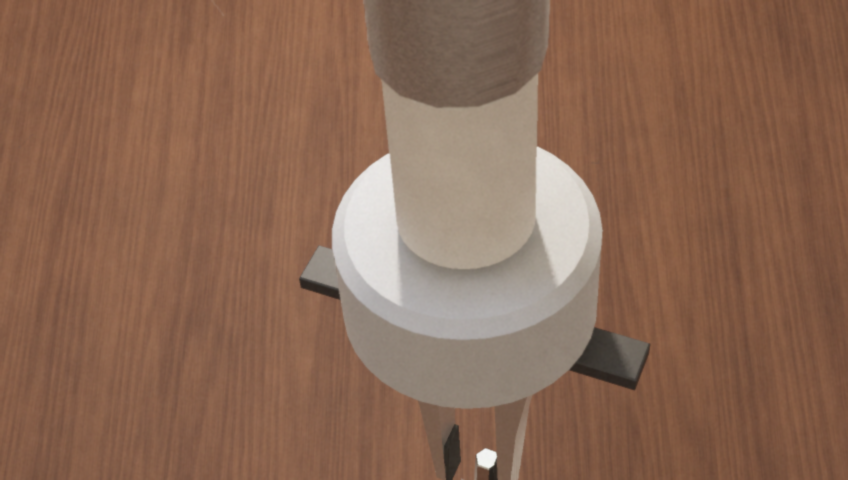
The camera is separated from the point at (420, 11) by 32 cm.
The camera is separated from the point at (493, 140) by 36 cm.
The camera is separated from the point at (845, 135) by 79 cm.
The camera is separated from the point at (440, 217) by 38 cm.
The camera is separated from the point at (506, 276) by 40 cm.
